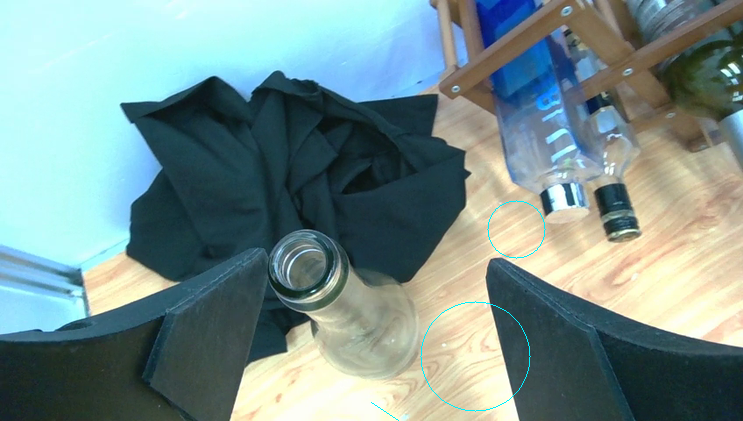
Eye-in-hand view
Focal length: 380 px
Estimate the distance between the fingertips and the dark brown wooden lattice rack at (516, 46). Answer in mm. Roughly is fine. 243
